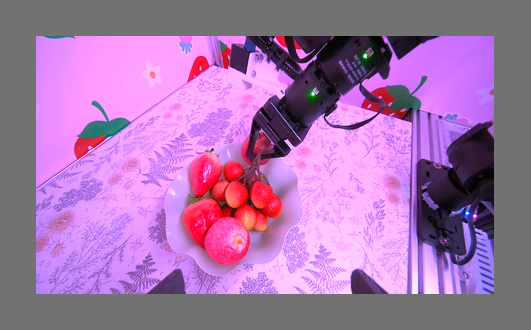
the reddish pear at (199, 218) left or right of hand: Left
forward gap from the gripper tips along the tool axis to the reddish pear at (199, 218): 139 mm
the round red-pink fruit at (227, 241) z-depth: 207 mm
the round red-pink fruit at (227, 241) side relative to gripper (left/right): Left
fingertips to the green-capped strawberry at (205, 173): 227 mm
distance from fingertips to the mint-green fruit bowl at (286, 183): 225 mm
